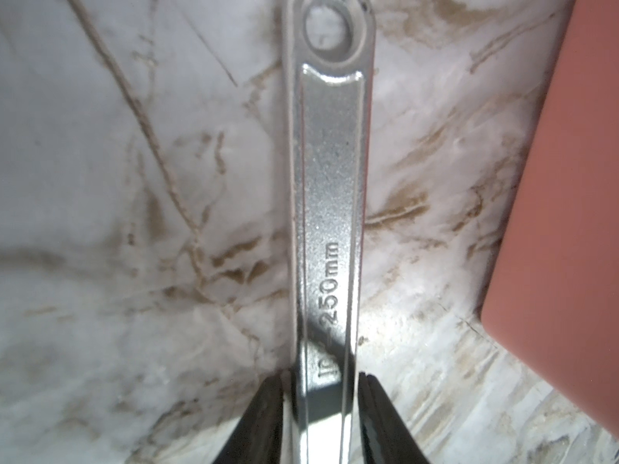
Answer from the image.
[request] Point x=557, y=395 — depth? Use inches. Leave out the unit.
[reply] 5.3
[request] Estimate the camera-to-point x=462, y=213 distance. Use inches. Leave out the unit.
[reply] 3.9
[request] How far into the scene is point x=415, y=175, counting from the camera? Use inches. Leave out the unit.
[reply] 3.6
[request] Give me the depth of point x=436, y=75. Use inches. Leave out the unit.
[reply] 3.4
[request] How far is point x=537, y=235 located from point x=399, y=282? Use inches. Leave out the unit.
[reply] 2.1
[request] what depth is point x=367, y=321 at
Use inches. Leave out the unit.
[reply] 3.9
